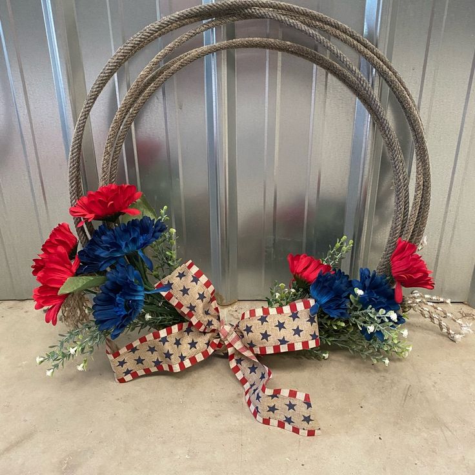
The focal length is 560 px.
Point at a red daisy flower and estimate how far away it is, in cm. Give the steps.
Location: (54, 282)
Edge pixels: (44, 320), (64, 248)
Size in pixels = √((64 − 44)² + (320 − 248)²) = 75 px
Real size ≈ 9.0 cm
Depth = focal length × real size / size in pixels = 560 × 9.0 / 75 = 67.2 cm
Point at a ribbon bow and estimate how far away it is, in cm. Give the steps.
Location: (236, 342)
Edge pixels: (108, 348), (308, 394)
Size in pixels = √((308 − 108)² + (394 − 348)²) = 205 px
Real size ≈ 26.8 cm
Depth = focal length × real size / size in pixels = 560 × 26.8 / 205 = 73.2 cm
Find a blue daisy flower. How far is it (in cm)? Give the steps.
Location: (119, 243)
Edge pixels: (77, 270), (163, 223)
Size in pixels = √((163 − 77)² + (270 − 223)²) = 98 px
Real size ≈ 12.2 cm
Depth = focal length × real size / size in pixels = 560 × 12.2 / 98 = 69.7 cm
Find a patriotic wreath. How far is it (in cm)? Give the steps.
Location: (190, 307)
Edge pixels: (35, 275), (406, 333)
Size in pixels = √((406 − 35)² + (333 − 275)²) = 376 px
Real size ≈ 49.1 cm
Depth = focal length × real size / size in pixels = 560 × 49.1 / 376 = 73.1 cm
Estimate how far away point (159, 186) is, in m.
0.853
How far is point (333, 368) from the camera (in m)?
0.764
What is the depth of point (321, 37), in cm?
74.8
